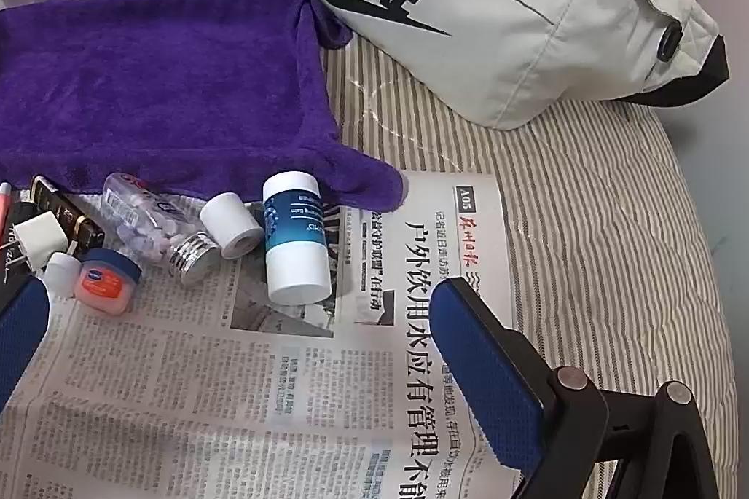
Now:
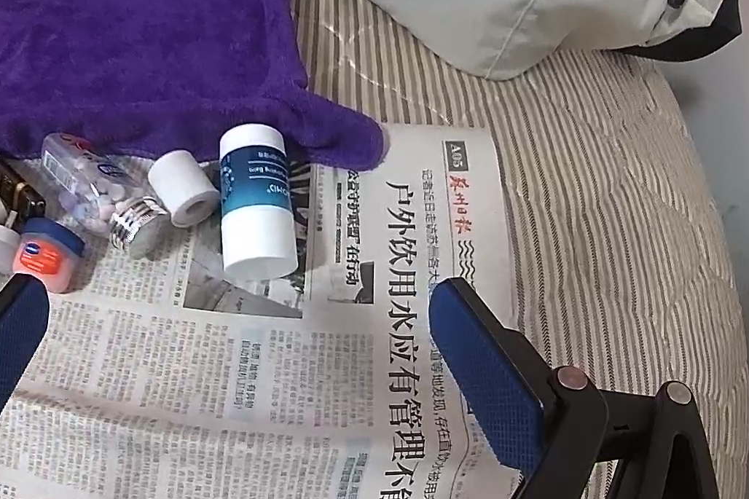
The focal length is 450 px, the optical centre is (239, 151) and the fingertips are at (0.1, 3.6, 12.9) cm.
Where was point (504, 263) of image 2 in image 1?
[506, 292]
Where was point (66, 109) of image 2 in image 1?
[121, 151]
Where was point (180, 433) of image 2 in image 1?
[230, 434]
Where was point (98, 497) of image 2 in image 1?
[152, 494]
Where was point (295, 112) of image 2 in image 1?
[328, 161]
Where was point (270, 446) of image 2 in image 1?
[307, 444]
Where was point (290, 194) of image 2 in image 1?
[324, 232]
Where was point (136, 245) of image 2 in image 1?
[190, 274]
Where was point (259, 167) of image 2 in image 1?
[299, 208]
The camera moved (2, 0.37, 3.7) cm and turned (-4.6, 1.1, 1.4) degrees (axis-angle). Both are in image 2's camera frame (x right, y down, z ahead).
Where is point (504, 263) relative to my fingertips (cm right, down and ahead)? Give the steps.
Match in image 1: (506, 292)
Lens distortion: too large to triangulate
Depth by eye ≈ 20.7 cm
Right of the camera ≈ 14.3 cm
Down from the camera ≈ 6.1 cm
Offset = (right, down, depth) - fingertips = (14.3, 6.1, 20.7) - (0.1, 3.6, 12.9) = (14.2, 2.5, 7.8) cm
Between the fingers? no
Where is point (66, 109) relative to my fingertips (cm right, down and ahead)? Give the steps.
Match in image 1: (121, 151)
Lens distortion: too large to triangulate
Depth by eye ≈ 24.5 cm
Right of the camera ≈ -10.0 cm
Down from the camera ≈ -2.4 cm
Offset = (right, down, depth) - fingertips = (-10.0, -2.4, 24.5) - (0.1, 3.6, 12.9) = (-10.1, -6.0, 11.6) cm
Between the fingers? no
